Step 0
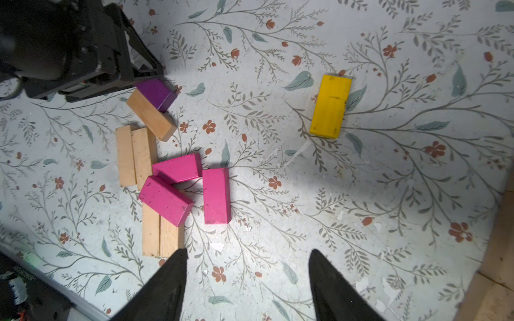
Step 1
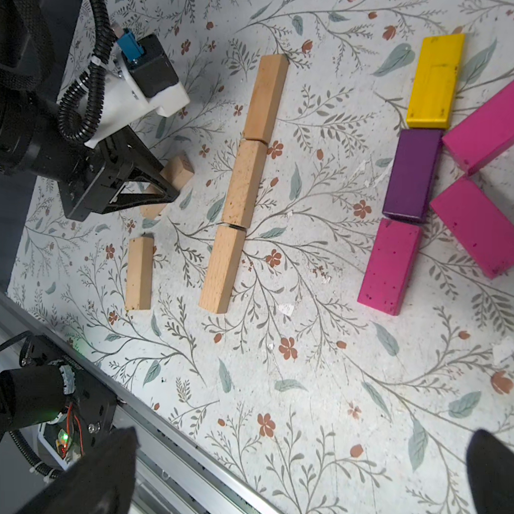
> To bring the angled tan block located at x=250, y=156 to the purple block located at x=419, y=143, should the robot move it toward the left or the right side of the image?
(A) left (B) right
(B) right
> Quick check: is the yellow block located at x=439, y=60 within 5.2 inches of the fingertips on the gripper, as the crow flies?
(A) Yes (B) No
(B) No
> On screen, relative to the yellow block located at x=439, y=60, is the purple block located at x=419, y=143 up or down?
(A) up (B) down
(B) down
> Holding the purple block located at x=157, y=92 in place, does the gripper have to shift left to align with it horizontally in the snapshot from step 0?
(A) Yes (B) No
(A) Yes
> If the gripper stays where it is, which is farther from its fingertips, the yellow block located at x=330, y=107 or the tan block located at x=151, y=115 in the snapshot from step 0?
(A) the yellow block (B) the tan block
(B) the tan block
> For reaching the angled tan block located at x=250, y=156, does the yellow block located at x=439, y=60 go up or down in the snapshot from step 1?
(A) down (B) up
(A) down
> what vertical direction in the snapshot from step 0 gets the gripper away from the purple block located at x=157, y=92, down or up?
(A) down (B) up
(A) down
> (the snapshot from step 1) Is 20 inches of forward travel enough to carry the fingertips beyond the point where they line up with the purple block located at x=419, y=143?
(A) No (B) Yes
(B) Yes
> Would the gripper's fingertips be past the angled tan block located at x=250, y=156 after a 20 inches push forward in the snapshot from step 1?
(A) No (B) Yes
(B) Yes
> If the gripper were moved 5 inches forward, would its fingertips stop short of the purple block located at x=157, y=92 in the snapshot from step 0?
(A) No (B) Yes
(B) Yes
